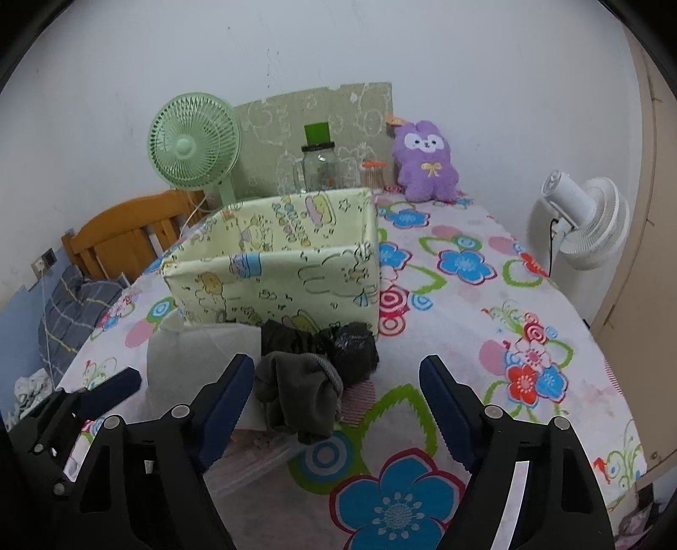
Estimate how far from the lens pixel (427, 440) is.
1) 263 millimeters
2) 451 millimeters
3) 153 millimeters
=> 3) 153 millimeters
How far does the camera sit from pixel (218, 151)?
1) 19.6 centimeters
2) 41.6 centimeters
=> 2) 41.6 centimeters
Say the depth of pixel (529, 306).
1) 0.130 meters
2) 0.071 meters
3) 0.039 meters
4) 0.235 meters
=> 4) 0.235 meters
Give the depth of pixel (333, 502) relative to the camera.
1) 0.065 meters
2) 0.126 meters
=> 2) 0.126 meters
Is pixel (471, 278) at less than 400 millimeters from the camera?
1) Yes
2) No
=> 1) Yes
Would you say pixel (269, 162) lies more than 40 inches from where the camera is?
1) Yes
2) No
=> 2) No
